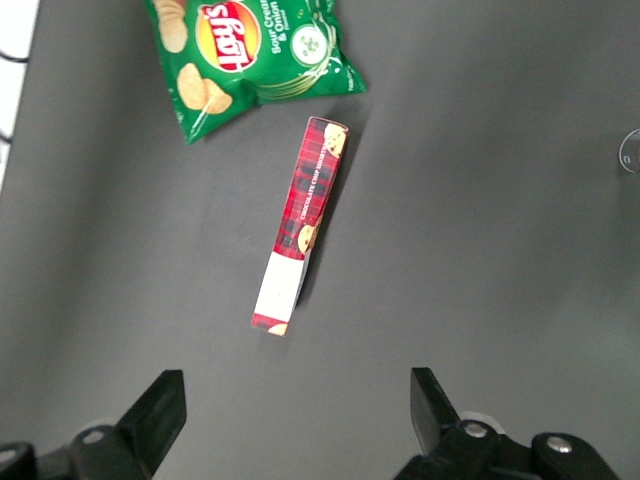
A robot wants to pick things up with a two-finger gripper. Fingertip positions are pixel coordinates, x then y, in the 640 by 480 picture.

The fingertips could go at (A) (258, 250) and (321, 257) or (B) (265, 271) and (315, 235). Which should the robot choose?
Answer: A

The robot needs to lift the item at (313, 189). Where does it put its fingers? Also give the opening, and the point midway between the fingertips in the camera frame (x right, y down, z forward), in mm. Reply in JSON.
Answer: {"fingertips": [[273, 220], [322, 235]], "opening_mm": 58, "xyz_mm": [-28, -19, 432]}

